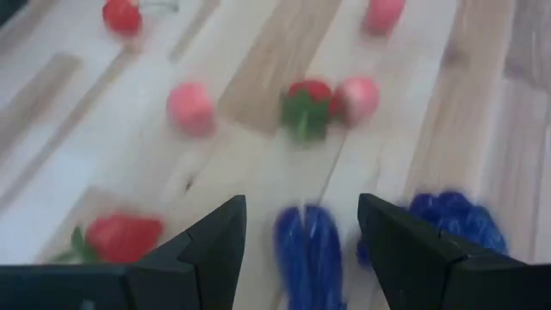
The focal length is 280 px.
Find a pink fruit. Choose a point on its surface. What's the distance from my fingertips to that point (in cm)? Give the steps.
Where the fingertips would meet: pixel (303, 204), depth ≈ 10.9 cm
Pink fruit: pixel (190, 106), depth ≈ 16.2 cm
Forward = object depth − fingertip depth = 16.2 − 10.9 = 5.3 cm
Right of the fingertips ≈ -6.0 cm
Down from the fingertips ≈ -4.7 cm
Distance = √(forward² + right² + down²) = √(5.3² + (-6.0)² + (-4.7)²) = 9.3 cm
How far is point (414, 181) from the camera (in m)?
0.174
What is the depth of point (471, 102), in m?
0.194
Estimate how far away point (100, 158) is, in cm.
17.8
